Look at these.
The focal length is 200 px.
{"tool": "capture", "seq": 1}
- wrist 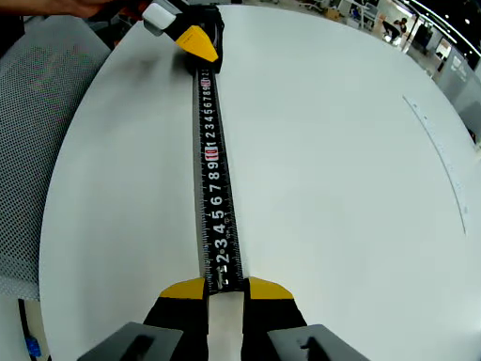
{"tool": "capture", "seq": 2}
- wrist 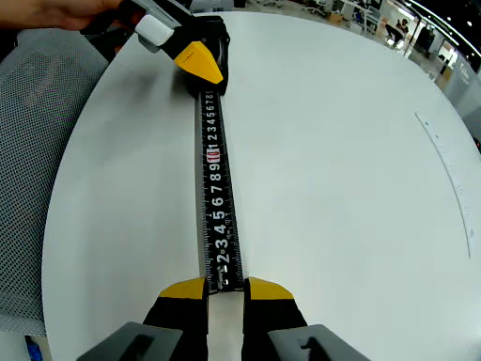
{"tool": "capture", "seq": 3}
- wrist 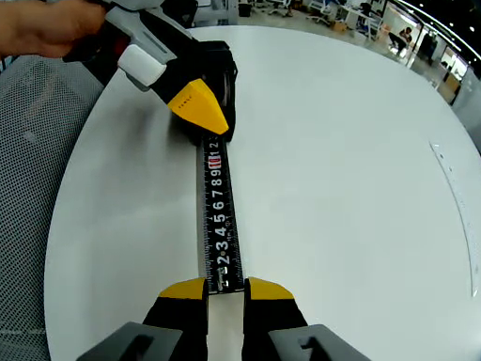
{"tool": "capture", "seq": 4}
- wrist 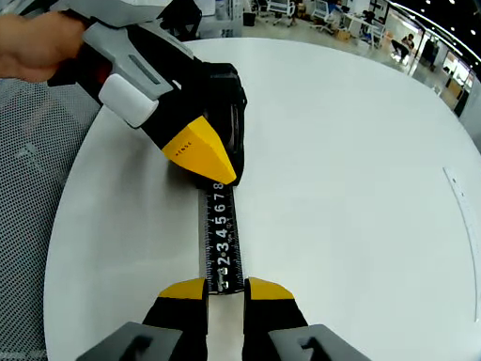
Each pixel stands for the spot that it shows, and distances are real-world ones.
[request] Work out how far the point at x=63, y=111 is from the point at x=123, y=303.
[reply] 26.7 cm
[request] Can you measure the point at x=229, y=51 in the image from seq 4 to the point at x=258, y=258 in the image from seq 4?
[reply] Approximately 41.8 cm.
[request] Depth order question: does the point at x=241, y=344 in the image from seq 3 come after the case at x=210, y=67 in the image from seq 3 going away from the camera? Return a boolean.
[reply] False
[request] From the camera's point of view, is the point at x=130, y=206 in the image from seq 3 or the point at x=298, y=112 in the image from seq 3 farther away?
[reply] The point at x=298, y=112 in the image from seq 3 is more distant.
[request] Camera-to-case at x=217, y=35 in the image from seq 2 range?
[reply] Roughly 17.2 cm.
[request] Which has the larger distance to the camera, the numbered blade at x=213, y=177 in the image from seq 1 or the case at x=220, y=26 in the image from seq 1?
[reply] The case is deeper.
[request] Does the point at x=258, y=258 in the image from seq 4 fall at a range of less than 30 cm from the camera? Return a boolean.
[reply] True
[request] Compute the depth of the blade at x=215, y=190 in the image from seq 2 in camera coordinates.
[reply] Roughly 13.7 cm from the viewpoint.
